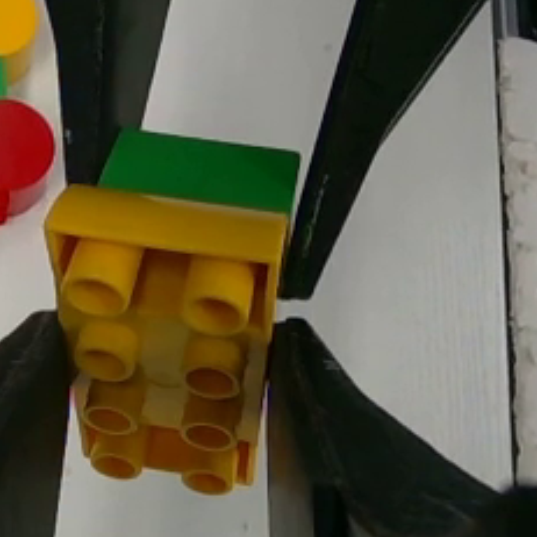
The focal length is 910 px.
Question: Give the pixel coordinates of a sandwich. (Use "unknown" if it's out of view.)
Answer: unknown

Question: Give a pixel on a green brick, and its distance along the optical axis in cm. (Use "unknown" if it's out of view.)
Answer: column 198, row 170, 15cm

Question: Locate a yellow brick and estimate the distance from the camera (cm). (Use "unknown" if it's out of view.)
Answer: column 163, row 326, 12cm

